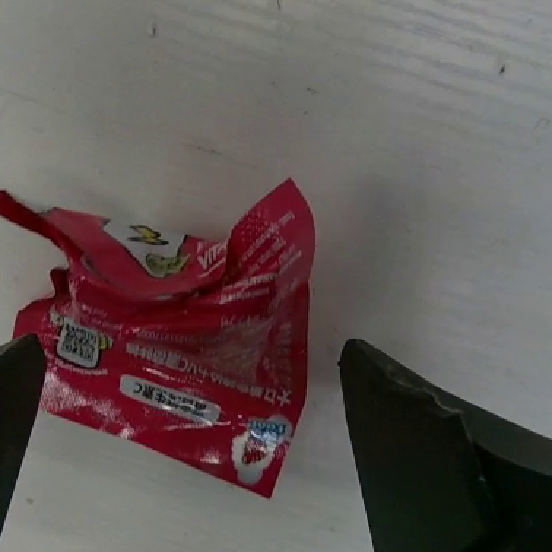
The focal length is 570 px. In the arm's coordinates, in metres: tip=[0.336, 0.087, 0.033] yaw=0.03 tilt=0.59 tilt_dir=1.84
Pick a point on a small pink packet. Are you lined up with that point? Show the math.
Small pink packet: pixel (174, 335)
Where the gripper would land: (190, 352)
Error right in the picture ≈ -0.002 m
Error up in the picture ≈ 0.011 m
Picture right, in the arm's axes = (cos(yaw), sin(yaw)) = (cos(0.03), sin(0.03)) = (1.000, 0.030)
Picture up, in the arm's axes = (-sin(yaw), cos(yaw)) = (-0.030, 1.000)
Move = error right × picture right + error up × picture up = -0.002 × (1.000, 0.030) + 0.011 × (-0.030, 1.000) = (-0.002, 0.011) m
New position = tip + move = (0.336, 0.087) + (-0.002, 0.011) = (0.334, 0.098) m
Distance to move = √((-0.002)² + 0.011²) = 0.011 m
Lined up (within 0.02 m)? 0.011 < 0.02, so yes
